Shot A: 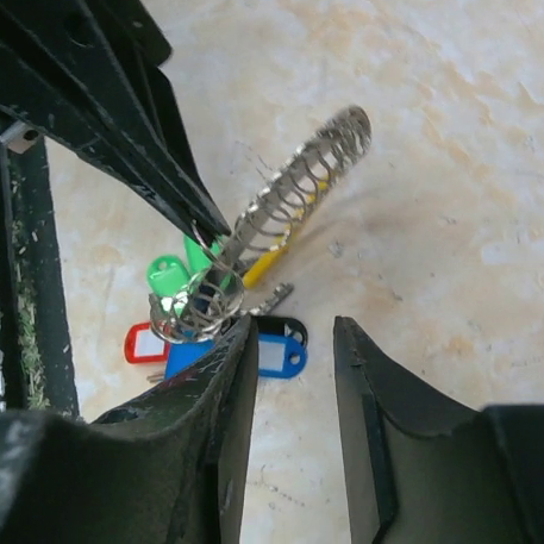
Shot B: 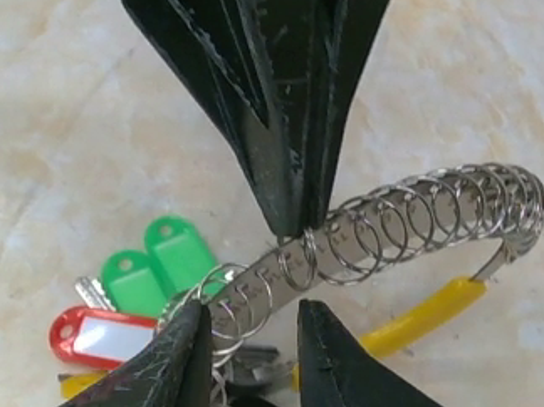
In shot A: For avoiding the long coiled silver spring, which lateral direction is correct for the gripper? Right.
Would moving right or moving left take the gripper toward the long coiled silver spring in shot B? Right.
